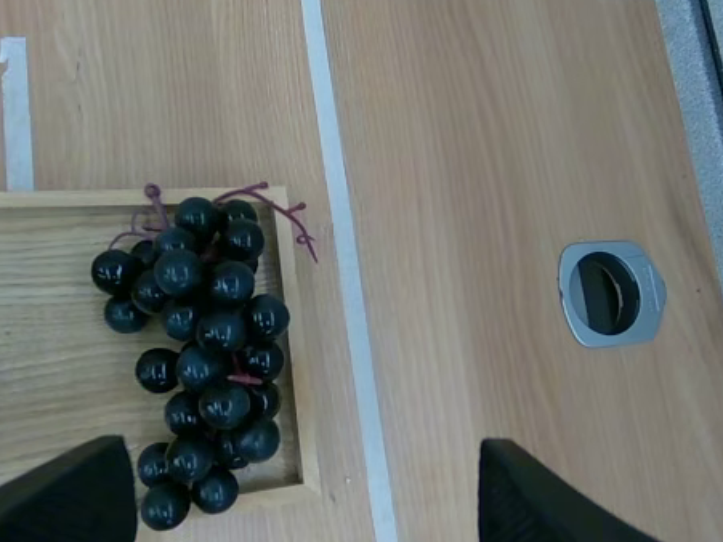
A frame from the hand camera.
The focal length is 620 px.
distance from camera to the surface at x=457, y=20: 0.42 meters.
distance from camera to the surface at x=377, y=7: 0.40 meters.
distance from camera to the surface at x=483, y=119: 0.41 meters.
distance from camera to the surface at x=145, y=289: 0.28 meters.
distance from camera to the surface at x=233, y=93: 0.36 meters.
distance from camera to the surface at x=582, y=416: 0.38 meters.
